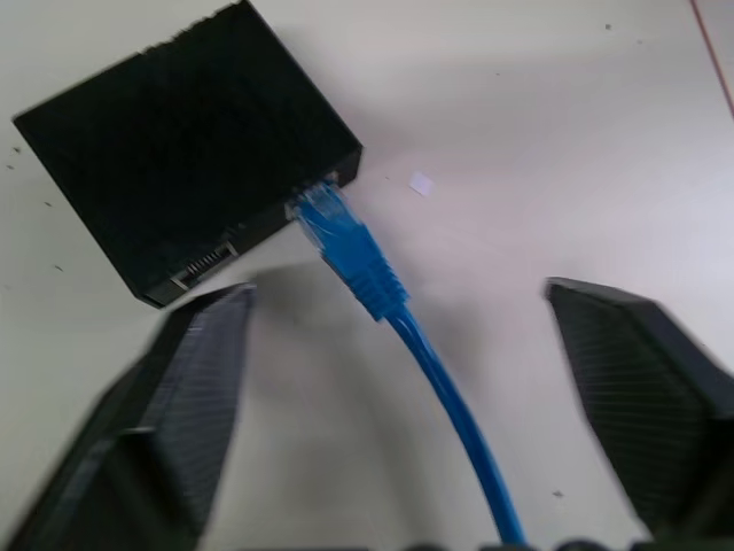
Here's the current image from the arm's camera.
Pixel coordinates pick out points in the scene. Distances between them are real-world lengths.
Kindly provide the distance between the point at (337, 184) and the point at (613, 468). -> 7.9 centimeters
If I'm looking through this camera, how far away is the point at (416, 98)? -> 12.3 centimeters
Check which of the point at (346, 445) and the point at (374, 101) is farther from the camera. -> The point at (374, 101)
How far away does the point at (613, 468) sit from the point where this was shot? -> 7.7 centimeters
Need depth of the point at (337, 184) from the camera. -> 10.6 centimeters
